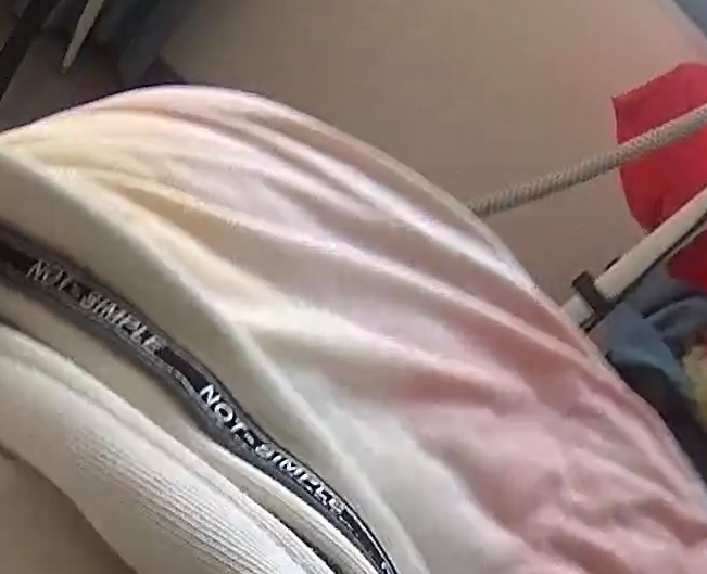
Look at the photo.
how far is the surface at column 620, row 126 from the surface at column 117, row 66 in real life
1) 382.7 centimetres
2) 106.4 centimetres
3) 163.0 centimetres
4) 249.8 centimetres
2
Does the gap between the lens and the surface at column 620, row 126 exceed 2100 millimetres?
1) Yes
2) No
2
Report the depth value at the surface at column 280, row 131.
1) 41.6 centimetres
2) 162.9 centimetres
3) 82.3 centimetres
1
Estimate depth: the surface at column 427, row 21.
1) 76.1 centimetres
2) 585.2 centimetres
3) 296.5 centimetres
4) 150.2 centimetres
4
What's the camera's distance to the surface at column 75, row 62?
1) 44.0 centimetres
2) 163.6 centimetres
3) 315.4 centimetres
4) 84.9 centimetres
2
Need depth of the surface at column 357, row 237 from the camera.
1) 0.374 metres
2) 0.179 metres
1
